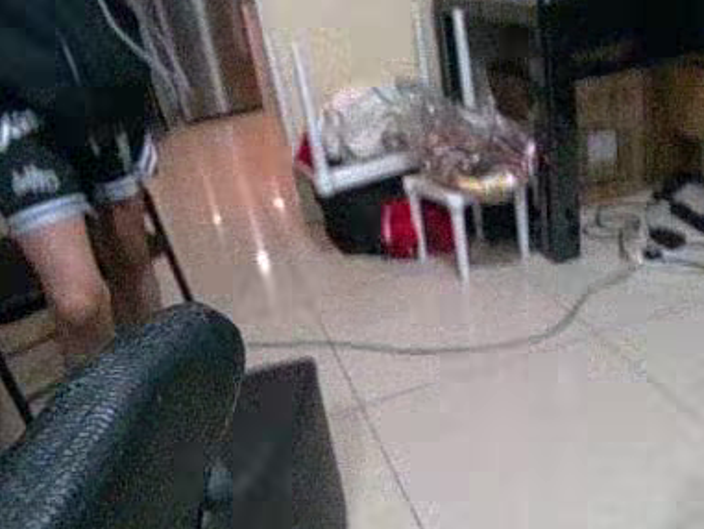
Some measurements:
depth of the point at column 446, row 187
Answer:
The point at column 446, row 187 is at a depth of 192.4 cm.
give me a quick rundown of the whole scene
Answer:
It's a blurry, tilted indoor view with a shiny pale floor and a cable running across it. Someone in dark shorts with light trim is on the left, and a white chair piled with shiny plastic-looking stuff is toward the back. A black textured padded object fills the lower left corner.
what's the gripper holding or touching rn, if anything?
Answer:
Can't tell, no gripper in view.
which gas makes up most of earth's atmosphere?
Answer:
Nitrogen
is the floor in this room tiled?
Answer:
Yes, it's tiled.
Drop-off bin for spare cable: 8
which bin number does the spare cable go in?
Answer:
The spare cable goes in bin 8.
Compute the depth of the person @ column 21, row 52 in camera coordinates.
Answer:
Looking through the camera, the person @ column 21, row 52 is about 116.0 cm away.
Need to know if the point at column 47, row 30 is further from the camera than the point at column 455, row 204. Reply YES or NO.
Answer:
NO
